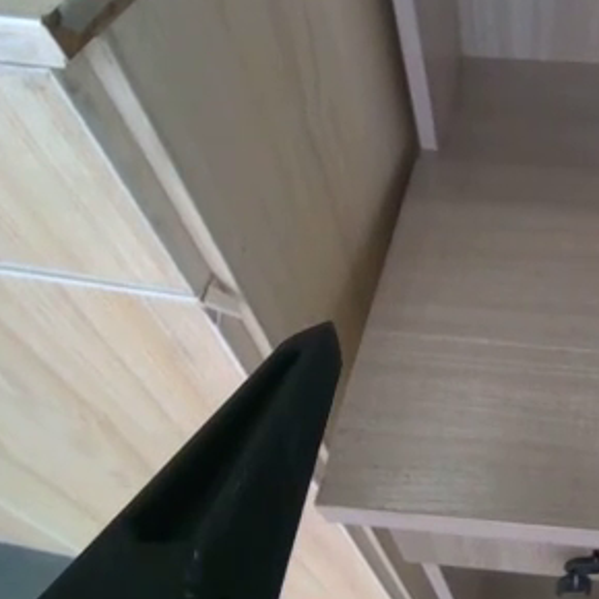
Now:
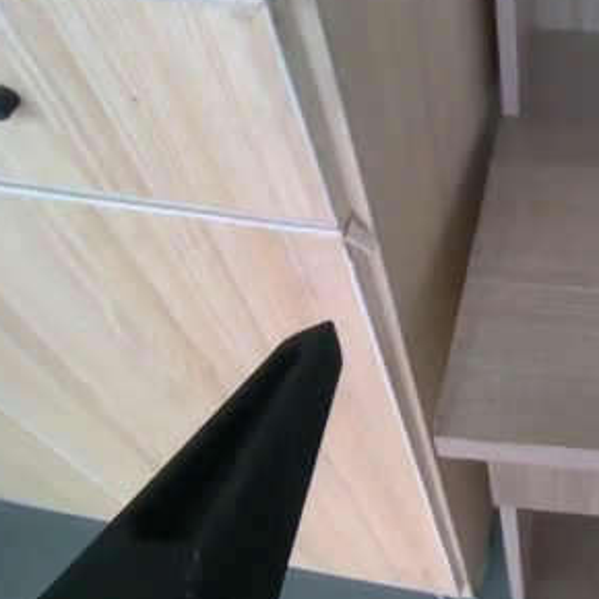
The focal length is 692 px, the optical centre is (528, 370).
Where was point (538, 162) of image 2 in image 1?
[453, 201]
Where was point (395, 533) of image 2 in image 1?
[331, 574]
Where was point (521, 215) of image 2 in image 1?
[430, 259]
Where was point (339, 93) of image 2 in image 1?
[171, 159]
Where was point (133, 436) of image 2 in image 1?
[48, 479]
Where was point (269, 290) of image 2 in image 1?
[142, 350]
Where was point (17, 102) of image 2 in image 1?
out of view
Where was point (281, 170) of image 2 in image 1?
[120, 237]
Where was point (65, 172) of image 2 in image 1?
out of view
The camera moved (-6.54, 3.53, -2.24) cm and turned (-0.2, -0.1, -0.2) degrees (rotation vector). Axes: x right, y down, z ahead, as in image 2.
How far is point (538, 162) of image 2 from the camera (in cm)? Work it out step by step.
In image 1: (453, 201)
Lens distortion: small
With the camera's turn undone = (453, 201) rotated by (0.2, 0.1, 0.2) degrees = (455, 198)
Shift in x = 455 - 538 = -83 px
Pixels from centre = 455 - 528 = -73 px
Depth = (focal length × move right - pixels from centre × move ahead) / shift = (692 × (-6.54) - (-73) × (-2.24)) / (-83) = (-4525.68 - 163.52) / (-83) = -4689.2 / (-83) = 56.5 cm
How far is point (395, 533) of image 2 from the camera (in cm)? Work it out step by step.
In image 1: (331, 574)
Lens distortion: small
With the camera's turn undone = (331, 574) rotated by (0.2, 0.1, 0.2) degrees = (332, 571)
Shift in x = 332 - 395 = -63 px
Pixels from centre = 332 - 528 = -196 px
Depth = (focal length × move right - pixels from centre × move ahead) / shift = (692 × (-6.54) - (-196) × (-2.24)) / (-63) = (-4525.68 - 439.04) / (-63) = -4964.72 / (-63) = 78.8 cm
